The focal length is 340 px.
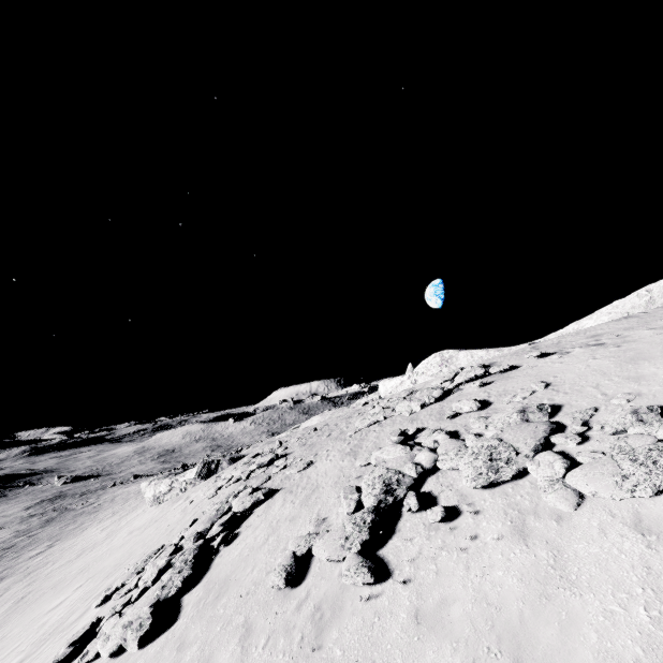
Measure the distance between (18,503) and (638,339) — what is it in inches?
4178

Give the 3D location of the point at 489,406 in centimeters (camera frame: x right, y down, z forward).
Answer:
(590, 282, 1285)

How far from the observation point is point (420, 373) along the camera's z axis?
27069 millimetres

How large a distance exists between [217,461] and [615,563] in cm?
3092

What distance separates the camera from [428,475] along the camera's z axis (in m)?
10.6

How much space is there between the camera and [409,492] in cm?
976

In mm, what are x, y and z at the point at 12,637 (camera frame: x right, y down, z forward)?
(-15046, 14495, 16140)

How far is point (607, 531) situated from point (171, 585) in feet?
39.8

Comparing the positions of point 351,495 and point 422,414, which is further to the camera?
point 422,414

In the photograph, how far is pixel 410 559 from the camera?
7988mm

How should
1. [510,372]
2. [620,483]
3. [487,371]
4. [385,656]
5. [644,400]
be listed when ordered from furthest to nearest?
[487,371] → [510,372] → [644,400] → [620,483] → [385,656]

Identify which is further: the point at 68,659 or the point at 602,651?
the point at 68,659

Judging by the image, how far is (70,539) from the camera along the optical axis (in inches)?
1332

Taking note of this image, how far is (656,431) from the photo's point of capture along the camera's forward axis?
25.1 feet

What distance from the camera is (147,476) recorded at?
253ft

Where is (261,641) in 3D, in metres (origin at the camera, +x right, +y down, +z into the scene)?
(-1.56, 6.88, 7.62)

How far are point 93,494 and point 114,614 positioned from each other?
72.4 metres

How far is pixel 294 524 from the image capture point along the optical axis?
1163cm

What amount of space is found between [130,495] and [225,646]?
2107 inches

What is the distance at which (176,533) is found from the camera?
57.6 ft

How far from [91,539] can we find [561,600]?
38.3 m

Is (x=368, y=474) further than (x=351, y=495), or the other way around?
(x=368, y=474)

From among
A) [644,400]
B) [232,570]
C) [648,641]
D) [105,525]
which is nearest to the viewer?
[648,641]
